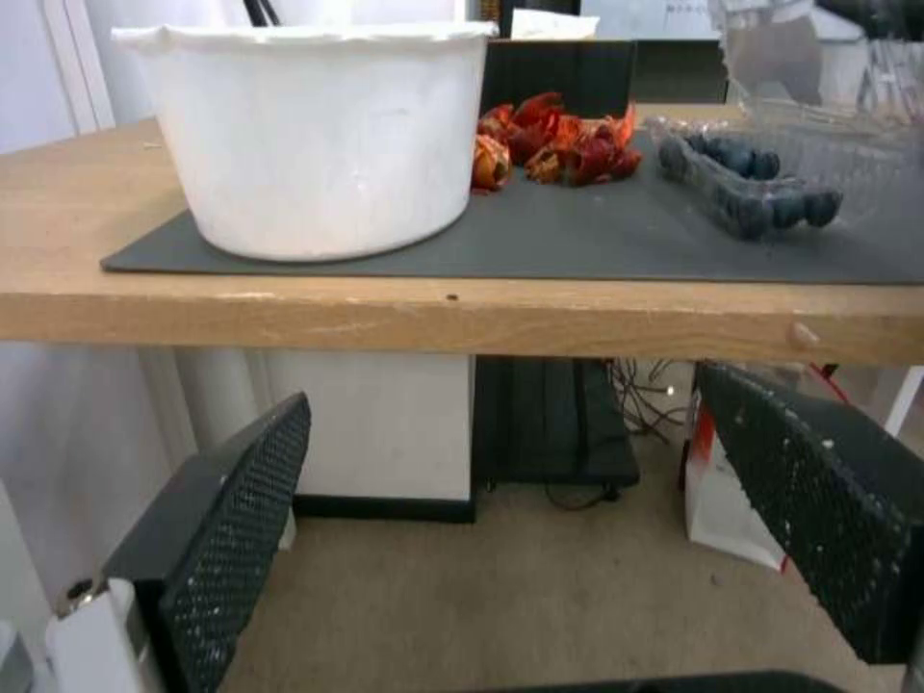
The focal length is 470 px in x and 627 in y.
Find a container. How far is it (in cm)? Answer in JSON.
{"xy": [319, 141], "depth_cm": 23.1}
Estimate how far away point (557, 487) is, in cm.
126.1
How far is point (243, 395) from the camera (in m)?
1.023
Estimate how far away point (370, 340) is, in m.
0.241
